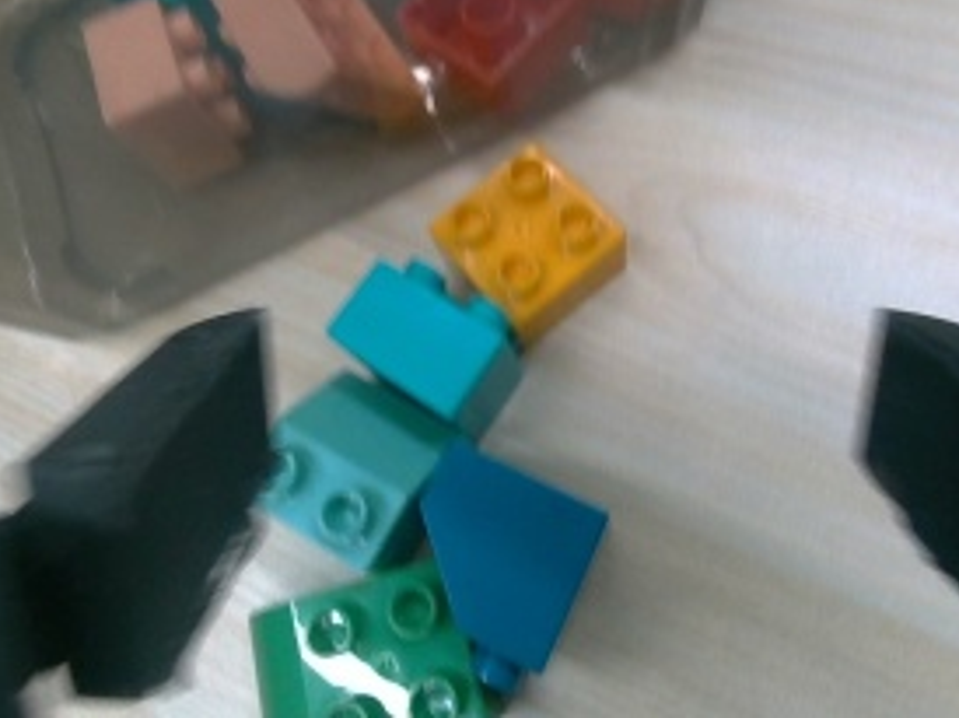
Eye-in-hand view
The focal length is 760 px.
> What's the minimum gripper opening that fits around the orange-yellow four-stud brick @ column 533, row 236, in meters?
Approximately 0.034 m.
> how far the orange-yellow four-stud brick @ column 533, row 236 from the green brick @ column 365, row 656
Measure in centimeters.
The distance is about 8.9 cm.
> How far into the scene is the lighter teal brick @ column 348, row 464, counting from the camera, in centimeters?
Approximately 14.4 cm.
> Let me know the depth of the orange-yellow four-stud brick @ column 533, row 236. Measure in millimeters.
About 165 mm.
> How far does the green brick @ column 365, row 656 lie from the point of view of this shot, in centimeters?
That's 14.0 cm.
